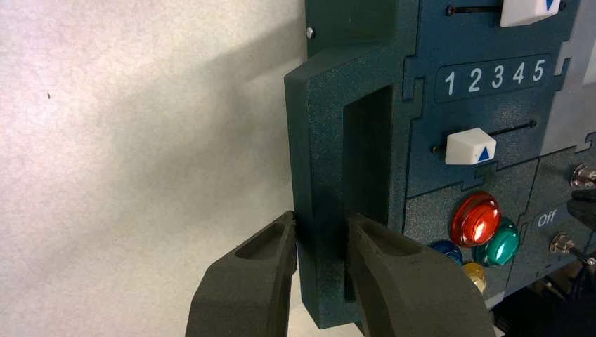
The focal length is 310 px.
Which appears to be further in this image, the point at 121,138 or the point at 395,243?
the point at 121,138

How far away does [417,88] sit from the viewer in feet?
0.373

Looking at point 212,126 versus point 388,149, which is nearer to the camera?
point 388,149

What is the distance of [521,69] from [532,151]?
0.158 ft

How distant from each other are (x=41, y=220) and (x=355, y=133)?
0.558ft

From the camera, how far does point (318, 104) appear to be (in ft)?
0.320

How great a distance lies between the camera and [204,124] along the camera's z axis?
181 millimetres

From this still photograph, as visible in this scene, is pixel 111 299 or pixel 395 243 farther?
pixel 111 299

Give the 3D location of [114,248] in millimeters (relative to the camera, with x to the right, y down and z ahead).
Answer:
(-109, 48, 182)

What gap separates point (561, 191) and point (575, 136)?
3.5 cm

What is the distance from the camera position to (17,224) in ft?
0.515

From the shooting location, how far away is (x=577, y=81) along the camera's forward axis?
0.152 m

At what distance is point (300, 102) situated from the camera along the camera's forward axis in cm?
10.0

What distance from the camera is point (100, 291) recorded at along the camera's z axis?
0.186m

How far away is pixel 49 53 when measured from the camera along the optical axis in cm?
14.0

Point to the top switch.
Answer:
(582, 175)

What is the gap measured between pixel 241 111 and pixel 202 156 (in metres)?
0.037

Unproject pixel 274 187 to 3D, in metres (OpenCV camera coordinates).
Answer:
(-0.016, 0.012, 0.215)
